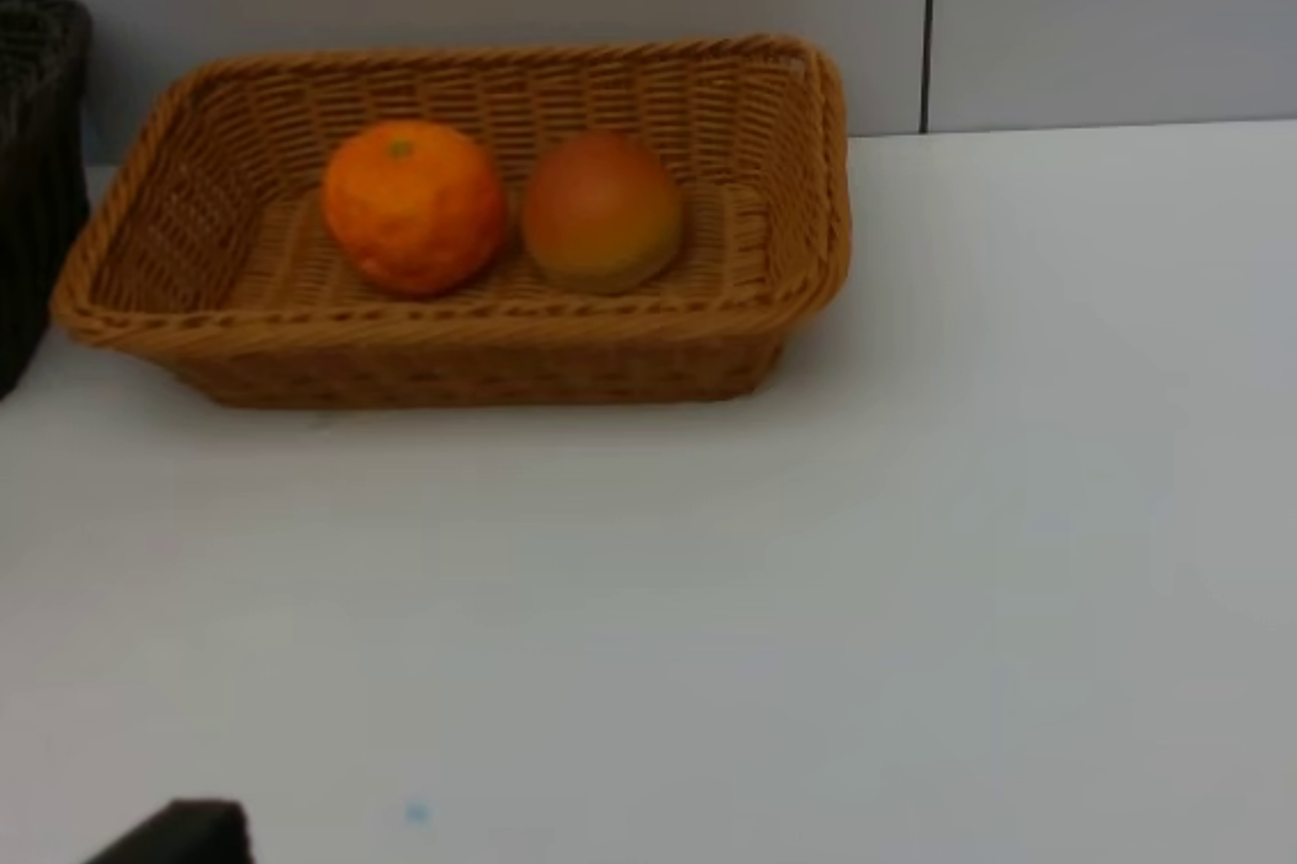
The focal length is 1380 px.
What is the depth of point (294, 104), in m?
0.639
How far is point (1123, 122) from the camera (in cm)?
67.8
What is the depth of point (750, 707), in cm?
45.9
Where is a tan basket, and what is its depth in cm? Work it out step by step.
Location: (459, 363)
Edge pixels: (78, 242), (848, 214)
Size in pixels = sqrt((848 - 78)^2 + (242 - 214)^2) = 771 px
Real size: about 30.0 cm
Distance = focal length * real size / size in pixels = 1380 * 30.0 / 771 = 53.7 cm
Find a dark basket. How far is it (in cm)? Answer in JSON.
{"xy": [37, 85], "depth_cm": 56.2}
